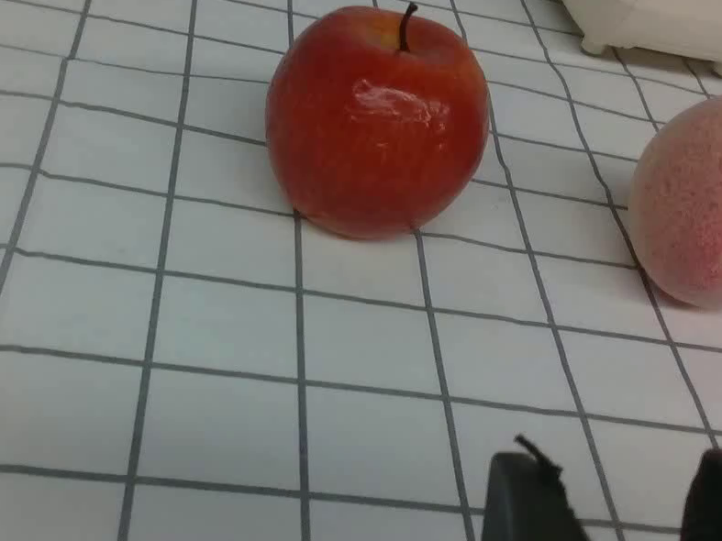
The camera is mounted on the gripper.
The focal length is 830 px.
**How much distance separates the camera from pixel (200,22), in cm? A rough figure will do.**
About 41 cm.

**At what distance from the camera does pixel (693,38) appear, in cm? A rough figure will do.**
Roughly 46 cm.

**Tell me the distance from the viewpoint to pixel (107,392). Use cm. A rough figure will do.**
Maybe 23 cm.

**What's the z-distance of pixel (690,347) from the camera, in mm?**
330 mm.

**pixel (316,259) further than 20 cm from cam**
yes

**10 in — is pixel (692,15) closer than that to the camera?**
no

